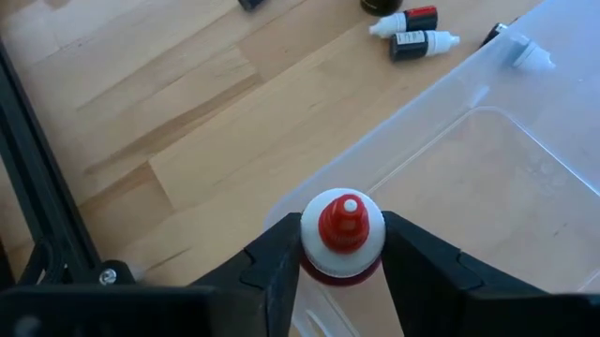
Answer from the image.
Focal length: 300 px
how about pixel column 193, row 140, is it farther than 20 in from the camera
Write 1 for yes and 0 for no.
0
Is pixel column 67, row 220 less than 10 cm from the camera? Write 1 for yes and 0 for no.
0
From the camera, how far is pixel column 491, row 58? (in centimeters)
22.5 cm.
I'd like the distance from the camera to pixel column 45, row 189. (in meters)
0.204 m.
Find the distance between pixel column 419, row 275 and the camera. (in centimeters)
7.3 cm.
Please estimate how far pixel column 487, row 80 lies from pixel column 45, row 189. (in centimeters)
32.2 cm.
